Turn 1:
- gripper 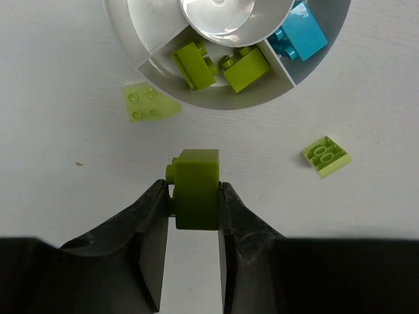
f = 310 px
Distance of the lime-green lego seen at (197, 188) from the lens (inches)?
From where the picture was taken, the lime-green lego seen at (197, 188) is about 5.4 inches away.

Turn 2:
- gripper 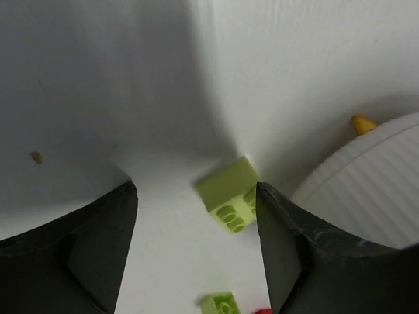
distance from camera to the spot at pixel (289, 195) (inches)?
In camera coordinates, the spot at pixel (289, 195) has a depth of 8.5 inches.

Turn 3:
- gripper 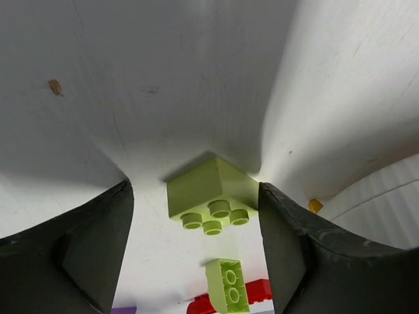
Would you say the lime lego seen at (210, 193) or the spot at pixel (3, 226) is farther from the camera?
Between the spot at pixel (3, 226) and the lime lego seen at (210, 193), the one that lies farther from the camera is the spot at pixel (3, 226).

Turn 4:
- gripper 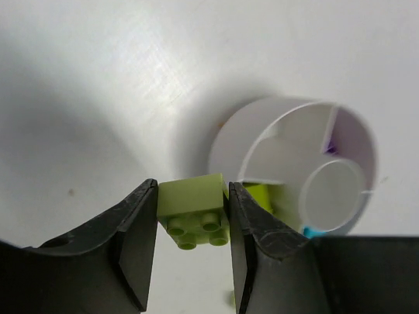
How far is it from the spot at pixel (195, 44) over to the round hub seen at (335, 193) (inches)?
In the real scene, the spot at pixel (195, 44) and the round hub seen at (335, 193) are separated by 7.5 inches, point to point.

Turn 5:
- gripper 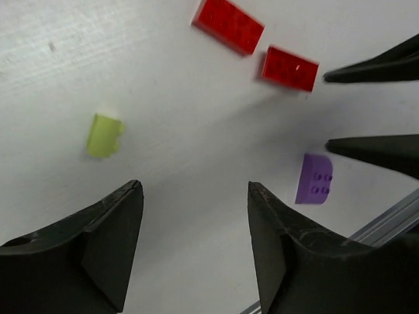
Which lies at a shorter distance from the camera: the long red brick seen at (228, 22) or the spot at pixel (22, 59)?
Checking the long red brick seen at (228, 22) against the spot at pixel (22, 59), the one with less depth is the spot at pixel (22, 59).

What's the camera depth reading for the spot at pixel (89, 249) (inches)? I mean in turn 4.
Relative to the camera, the spot at pixel (89, 249) sits at a depth of 2.6 inches.

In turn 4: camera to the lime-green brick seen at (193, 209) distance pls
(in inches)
In camera coordinates, the lime-green brick seen at (193, 209) has a depth of 5.4 inches.

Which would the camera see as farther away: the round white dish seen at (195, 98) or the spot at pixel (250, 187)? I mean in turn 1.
Of the round white dish seen at (195, 98) and the spot at pixel (250, 187), the one farther from the camera is the spot at pixel (250, 187).

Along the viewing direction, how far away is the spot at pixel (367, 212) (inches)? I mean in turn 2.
Seen from the camera, the spot at pixel (367, 212) lies at a depth of 5.7 inches.

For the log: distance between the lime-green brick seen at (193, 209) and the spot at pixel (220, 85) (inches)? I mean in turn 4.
As the crow flies, the lime-green brick seen at (193, 209) to the spot at pixel (220, 85) is 7.9 inches.

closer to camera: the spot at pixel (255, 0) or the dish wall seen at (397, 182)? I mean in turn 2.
Between the spot at pixel (255, 0) and the dish wall seen at (397, 182), the one more in the foreground is the spot at pixel (255, 0).

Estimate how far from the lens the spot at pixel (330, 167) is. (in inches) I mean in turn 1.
The z-distance from the camera to the spot at pixel (330, 167) is 11.2 inches.

